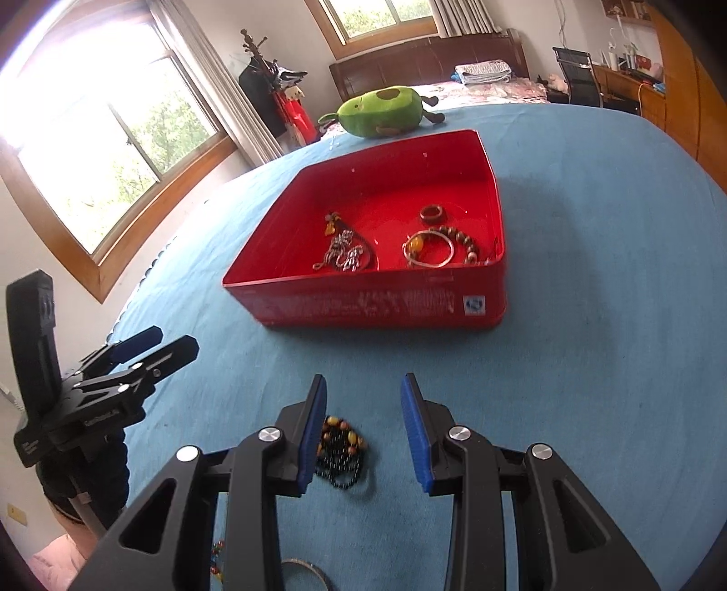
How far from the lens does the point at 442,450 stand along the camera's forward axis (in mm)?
72

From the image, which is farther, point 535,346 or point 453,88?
point 453,88

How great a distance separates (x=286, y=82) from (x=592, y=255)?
8.194 ft

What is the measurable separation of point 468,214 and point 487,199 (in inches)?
1.36

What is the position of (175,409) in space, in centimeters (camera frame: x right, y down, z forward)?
(-23.1, 12.2, 27.0)

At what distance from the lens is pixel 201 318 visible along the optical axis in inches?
14.02

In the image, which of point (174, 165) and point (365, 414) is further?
point (174, 165)

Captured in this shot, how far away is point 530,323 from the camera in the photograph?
18.2 centimetres

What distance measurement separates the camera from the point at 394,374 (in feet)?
0.668

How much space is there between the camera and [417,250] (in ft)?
0.856

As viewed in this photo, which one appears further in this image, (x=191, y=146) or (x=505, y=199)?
(x=191, y=146)

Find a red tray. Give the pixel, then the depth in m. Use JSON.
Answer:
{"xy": [364, 305], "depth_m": 0.207}

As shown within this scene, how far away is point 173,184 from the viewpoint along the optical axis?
1.307 meters

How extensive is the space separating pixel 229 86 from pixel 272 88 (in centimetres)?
41.4

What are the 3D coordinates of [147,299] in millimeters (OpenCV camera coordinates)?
(-517, -25, 522)

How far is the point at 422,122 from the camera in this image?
49.8 centimetres

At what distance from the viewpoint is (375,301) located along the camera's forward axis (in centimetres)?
20.0

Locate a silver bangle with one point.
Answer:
(302, 573)

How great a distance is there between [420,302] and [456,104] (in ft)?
6.388
